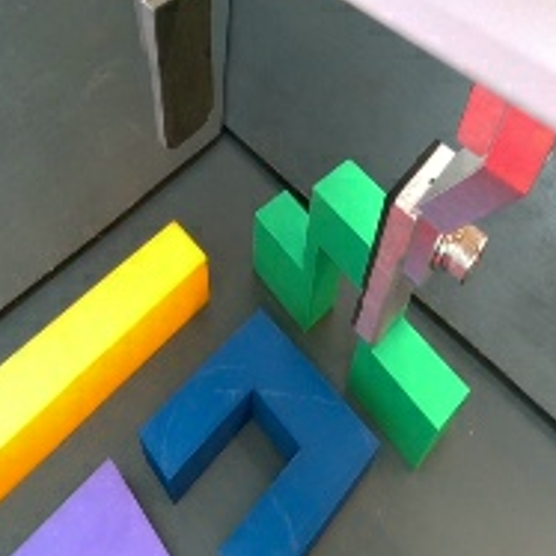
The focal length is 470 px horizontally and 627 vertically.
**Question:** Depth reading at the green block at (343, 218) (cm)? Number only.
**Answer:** 25.7

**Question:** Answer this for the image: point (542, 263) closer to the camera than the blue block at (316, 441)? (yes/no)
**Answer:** no

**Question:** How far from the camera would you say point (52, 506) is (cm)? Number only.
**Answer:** 26.6

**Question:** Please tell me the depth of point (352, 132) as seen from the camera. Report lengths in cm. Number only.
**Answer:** 38.0

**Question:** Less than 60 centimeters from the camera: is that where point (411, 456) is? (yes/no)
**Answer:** yes

